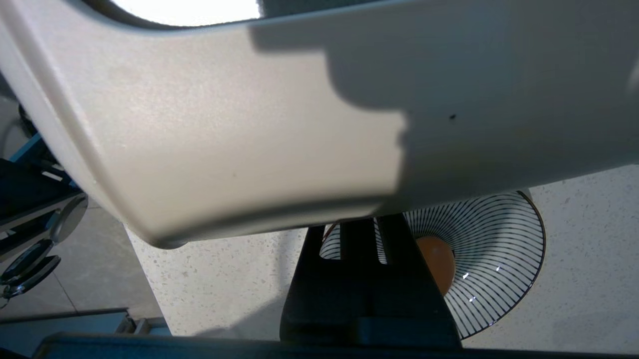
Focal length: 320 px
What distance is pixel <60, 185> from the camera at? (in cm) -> 68.9 centimetres from the camera.
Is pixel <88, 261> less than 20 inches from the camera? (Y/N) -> N
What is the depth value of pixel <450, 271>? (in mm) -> 236 millimetres.
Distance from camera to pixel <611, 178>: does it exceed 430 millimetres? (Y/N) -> N
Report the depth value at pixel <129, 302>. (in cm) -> Roughly 155.4 centimetres.
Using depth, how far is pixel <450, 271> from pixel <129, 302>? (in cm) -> roughly 175.6 centimetres
